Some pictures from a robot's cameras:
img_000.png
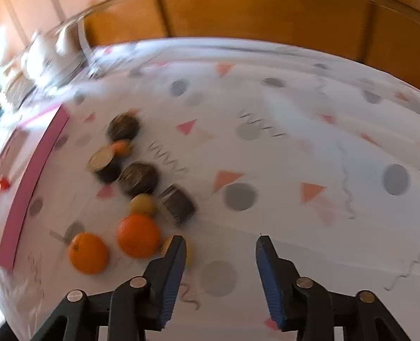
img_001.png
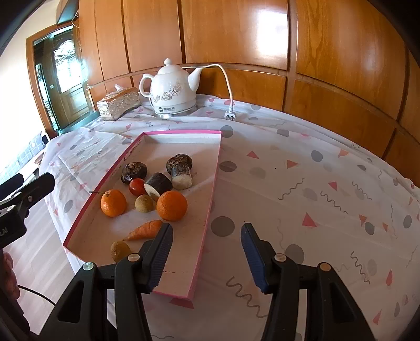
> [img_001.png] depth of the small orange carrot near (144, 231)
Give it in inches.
7.2
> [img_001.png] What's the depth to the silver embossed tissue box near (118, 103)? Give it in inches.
21.0
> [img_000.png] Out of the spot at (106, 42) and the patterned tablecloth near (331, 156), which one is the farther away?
spot at (106, 42)
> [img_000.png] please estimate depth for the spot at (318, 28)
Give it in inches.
10.8
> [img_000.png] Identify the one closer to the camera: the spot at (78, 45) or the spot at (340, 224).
spot at (340, 224)
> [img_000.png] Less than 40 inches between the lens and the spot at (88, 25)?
Yes.
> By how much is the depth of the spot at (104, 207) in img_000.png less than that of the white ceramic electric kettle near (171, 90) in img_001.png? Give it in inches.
7.8
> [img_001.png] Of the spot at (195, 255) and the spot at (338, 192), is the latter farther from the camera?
Yes.
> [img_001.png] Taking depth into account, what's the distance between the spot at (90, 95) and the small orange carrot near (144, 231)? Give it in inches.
62.0
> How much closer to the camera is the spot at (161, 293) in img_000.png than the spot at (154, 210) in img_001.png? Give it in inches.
6.0
